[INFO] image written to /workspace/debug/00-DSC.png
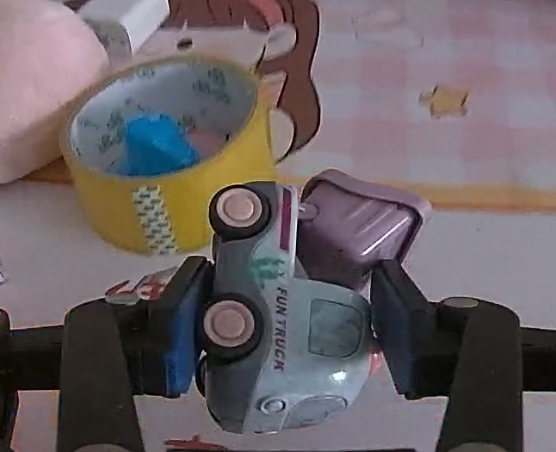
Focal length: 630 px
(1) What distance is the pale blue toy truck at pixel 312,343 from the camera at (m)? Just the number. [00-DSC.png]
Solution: 0.12
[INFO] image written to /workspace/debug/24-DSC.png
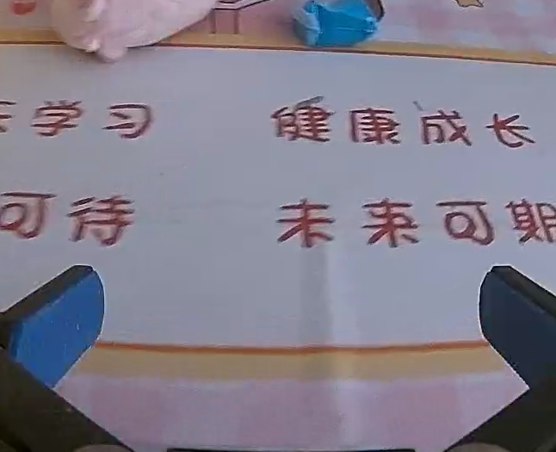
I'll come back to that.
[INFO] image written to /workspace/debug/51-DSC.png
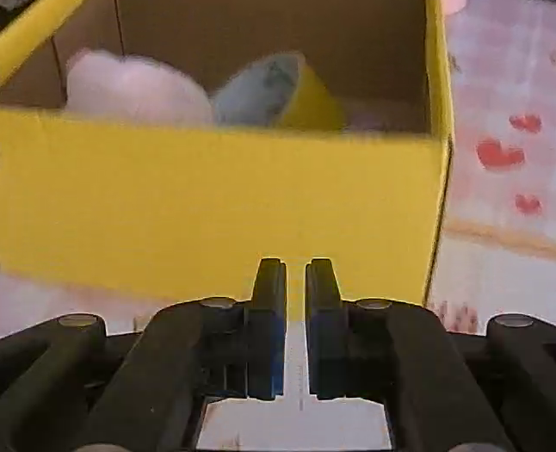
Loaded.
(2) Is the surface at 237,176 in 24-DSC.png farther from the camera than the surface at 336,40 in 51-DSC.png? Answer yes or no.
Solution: no
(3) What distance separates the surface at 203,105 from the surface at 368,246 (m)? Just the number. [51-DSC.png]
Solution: 0.11
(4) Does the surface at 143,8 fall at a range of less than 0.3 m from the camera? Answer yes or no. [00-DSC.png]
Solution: no
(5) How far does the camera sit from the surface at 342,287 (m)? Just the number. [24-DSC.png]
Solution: 0.26
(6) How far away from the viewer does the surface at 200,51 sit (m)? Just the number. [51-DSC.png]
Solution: 0.47
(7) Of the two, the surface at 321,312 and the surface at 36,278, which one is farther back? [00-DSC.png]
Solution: surface at 36,278
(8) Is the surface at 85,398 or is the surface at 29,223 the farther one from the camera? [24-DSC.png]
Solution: surface at 29,223
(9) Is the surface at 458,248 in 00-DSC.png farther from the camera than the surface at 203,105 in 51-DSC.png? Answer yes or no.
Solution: no
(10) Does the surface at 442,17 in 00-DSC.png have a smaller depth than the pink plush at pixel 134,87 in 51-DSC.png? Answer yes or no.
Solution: no
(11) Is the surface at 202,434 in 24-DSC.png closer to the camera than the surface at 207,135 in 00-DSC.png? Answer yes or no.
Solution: yes
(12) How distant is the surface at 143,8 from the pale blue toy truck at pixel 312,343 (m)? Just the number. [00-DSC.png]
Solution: 0.30
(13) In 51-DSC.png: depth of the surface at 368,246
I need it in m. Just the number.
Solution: 0.28
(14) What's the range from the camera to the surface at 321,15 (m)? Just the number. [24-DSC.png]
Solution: 0.35
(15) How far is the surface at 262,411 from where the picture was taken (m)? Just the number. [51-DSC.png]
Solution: 0.29
